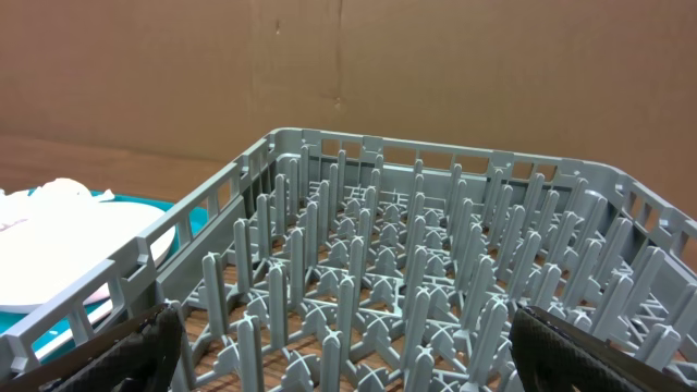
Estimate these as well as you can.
Judging by eye, point 653,166 is 52 centimetres from the camera.
Point 504,22 and point 272,339 differ in depth, and the closer of them is point 272,339.
Of the two, point 604,183 and point 141,179, the farther is point 141,179.
The camera is separated from point 302,142 by 54 centimetres.
